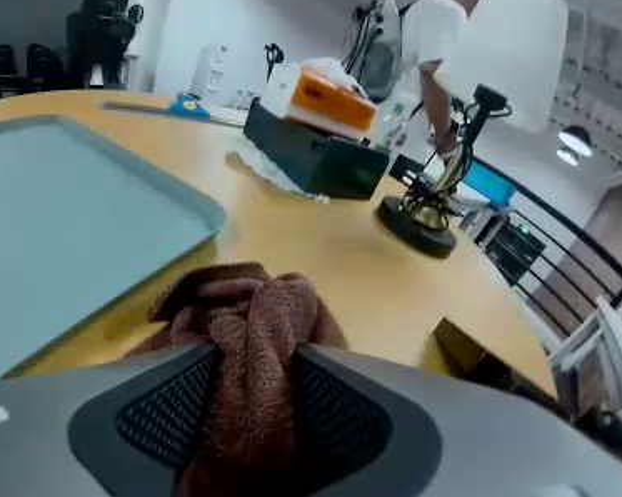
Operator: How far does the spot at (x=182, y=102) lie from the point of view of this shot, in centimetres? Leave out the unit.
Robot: 43.8
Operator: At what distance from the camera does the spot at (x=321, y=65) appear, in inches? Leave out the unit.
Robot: 12.4
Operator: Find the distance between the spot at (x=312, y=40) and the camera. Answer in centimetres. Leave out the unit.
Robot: 382.7
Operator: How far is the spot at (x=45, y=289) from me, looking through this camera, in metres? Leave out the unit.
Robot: 0.095
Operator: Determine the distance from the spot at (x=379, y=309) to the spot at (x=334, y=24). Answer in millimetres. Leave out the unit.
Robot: 5593
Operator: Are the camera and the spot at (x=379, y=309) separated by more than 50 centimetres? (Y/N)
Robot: N.
